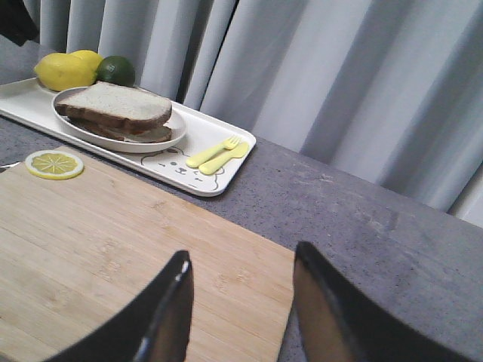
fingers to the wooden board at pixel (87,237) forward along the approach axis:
0.203 m
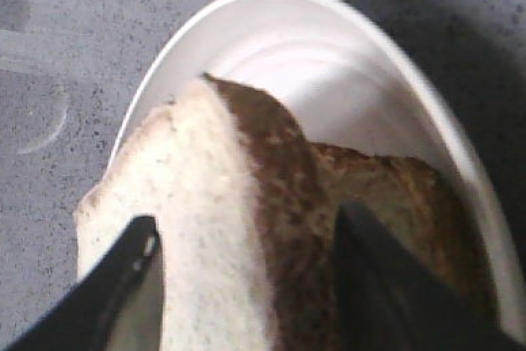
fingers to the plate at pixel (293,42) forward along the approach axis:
0.094 m
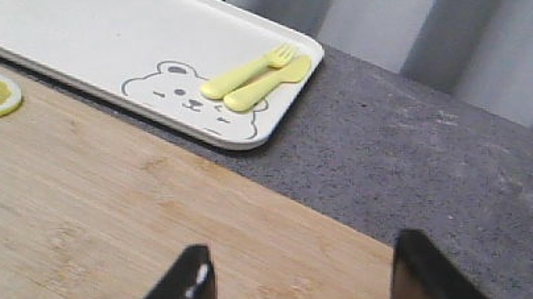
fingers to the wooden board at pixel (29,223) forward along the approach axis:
0.202 m
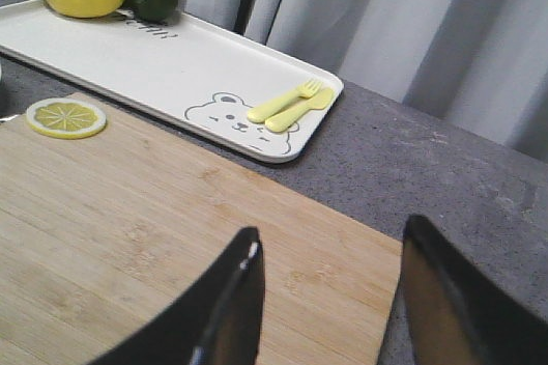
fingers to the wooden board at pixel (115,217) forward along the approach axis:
0.203 m
